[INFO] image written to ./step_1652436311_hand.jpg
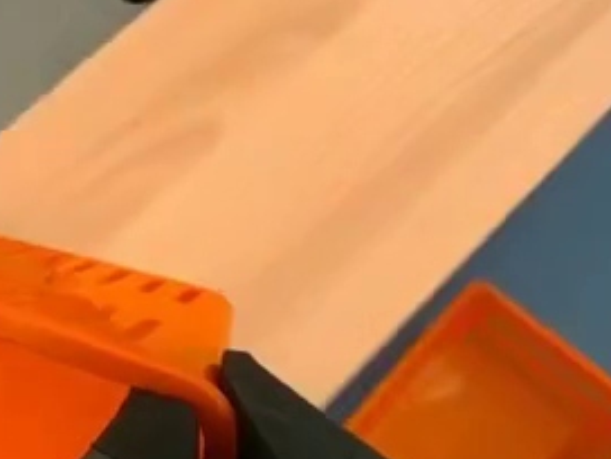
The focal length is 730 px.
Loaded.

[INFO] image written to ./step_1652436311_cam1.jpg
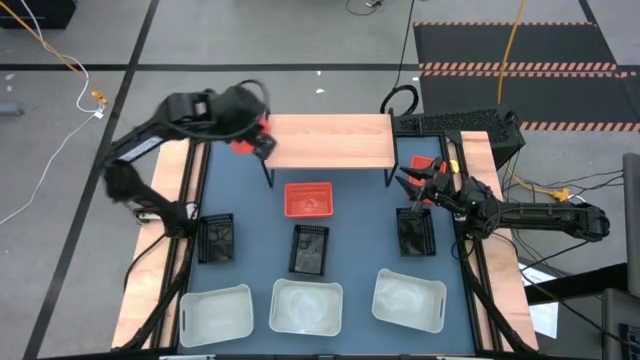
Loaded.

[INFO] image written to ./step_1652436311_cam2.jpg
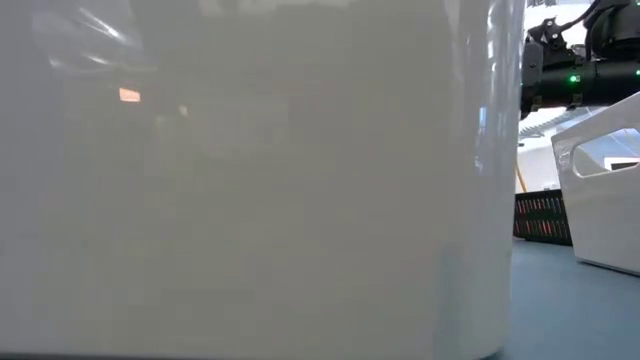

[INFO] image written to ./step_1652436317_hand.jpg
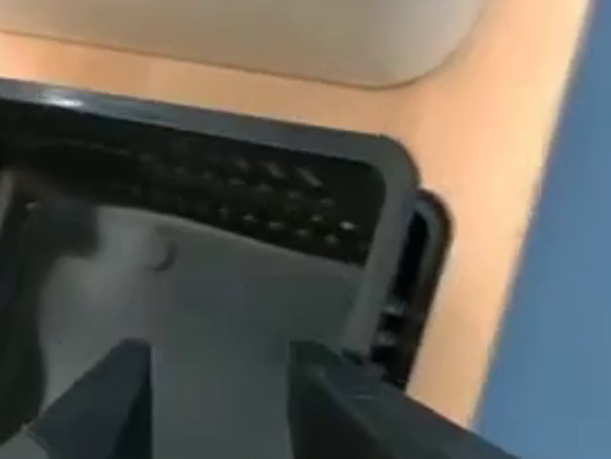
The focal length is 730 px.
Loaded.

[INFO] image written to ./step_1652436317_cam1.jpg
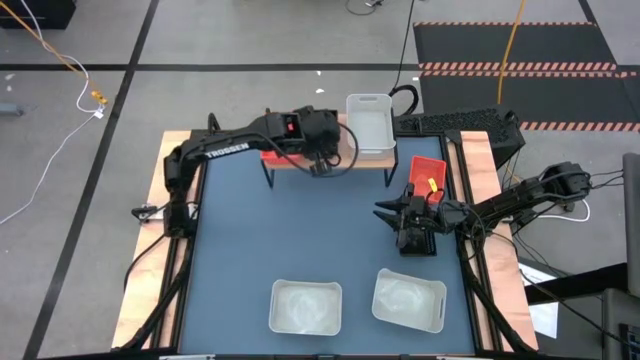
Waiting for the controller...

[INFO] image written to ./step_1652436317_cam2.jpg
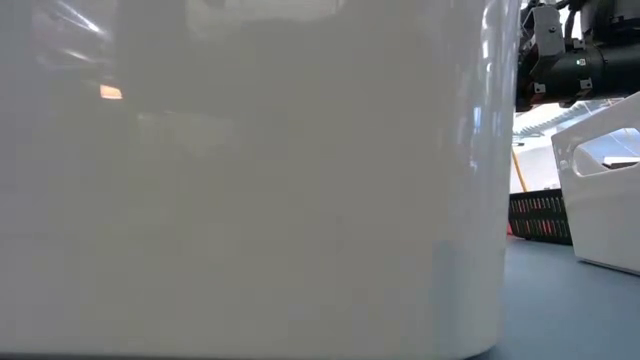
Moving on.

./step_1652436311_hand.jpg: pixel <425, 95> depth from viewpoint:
36.5 centimeters.
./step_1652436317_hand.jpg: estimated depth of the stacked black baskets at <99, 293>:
20.9 centimeters.
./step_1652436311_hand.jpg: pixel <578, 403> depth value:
44.0 centimeters.
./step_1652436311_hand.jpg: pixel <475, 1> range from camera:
38.6 centimeters.
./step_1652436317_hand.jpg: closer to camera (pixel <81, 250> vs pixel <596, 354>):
Pixel <81, 250>.
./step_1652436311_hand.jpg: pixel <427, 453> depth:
44.9 centimeters.
